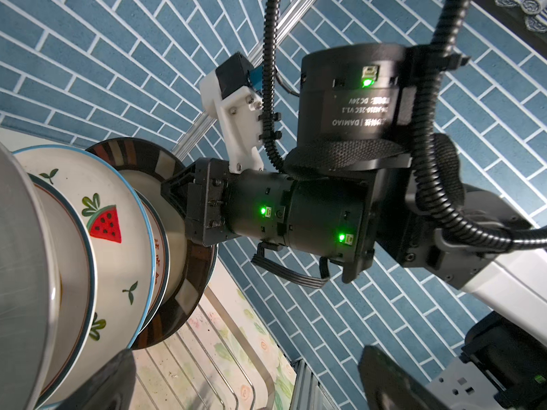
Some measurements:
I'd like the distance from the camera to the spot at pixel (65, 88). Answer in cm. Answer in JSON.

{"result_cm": 41.5}

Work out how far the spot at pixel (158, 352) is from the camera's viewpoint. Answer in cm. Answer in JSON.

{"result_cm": 29.8}

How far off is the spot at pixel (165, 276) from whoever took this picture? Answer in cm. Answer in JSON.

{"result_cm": 22.7}

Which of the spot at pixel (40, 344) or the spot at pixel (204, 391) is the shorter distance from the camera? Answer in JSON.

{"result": "spot at pixel (40, 344)"}

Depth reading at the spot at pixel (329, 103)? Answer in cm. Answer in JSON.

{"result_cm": 13.0}

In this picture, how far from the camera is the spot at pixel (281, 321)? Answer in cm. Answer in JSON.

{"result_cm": 69.5}

